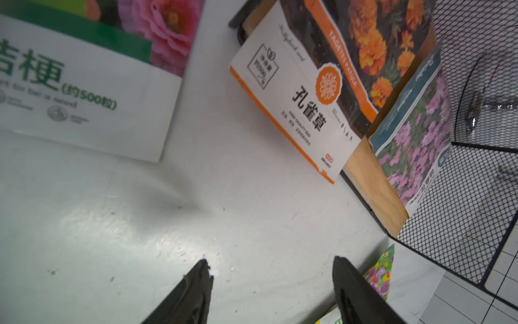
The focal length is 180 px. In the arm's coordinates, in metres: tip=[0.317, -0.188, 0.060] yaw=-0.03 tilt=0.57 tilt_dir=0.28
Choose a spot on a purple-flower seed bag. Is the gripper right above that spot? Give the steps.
Purple-flower seed bag: pixel (414, 131)
Spot straight below the gripper: (233, 221)
Offset right in the image ≈ 0.184 m
Offset up in the image ≈ 0.049 m
Image right, in the arm's axes = (cos(yaw), sin(yaw)) = (cos(-0.03), sin(-0.03)) = (1.000, -0.030)
Image up, in the arm's axes = (-sin(yaw), cos(yaw)) = (0.030, 1.000)
Move = offset right × image right + offset up × image up = 0.184 × (1.000, -0.030) + 0.049 × (0.030, 1.000) = (0.185, 0.043) m
New position = tip + move = (0.317, -0.188) + (0.185, 0.043) = (0.502, -0.145) m
Distance to move = √(0.185² + 0.043²) = 0.190 m
Lined up (within 0.02 m)? 0.190 ≥ 0.02, so no
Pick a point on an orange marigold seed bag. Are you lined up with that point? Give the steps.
Orange marigold seed bag: pixel (323, 84)
Spot straight below the gripper: (233, 221)
Offset right in the image ≈ 0.052 m
Offset up in the image ≈ 0.085 m
Image right, in the arm's axes = (cos(yaw), sin(yaw)) = (cos(-0.03), sin(-0.03)) = (1.000, -0.030)
Image up, in the arm's axes = (-sin(yaw), cos(yaw)) = (0.030, 1.000)
Move = offset right × image right + offset up × image up = 0.052 × (1.000, -0.030) + 0.085 × (0.030, 1.000) = (0.055, 0.083) m
New position = tip + move = (0.317, -0.188) + (0.055, 0.083) = (0.372, -0.105) m
Distance to move = √(0.055² + 0.083²) = 0.100 m
Lined up (within 0.02 m)? 0.100 ≥ 0.02, so no
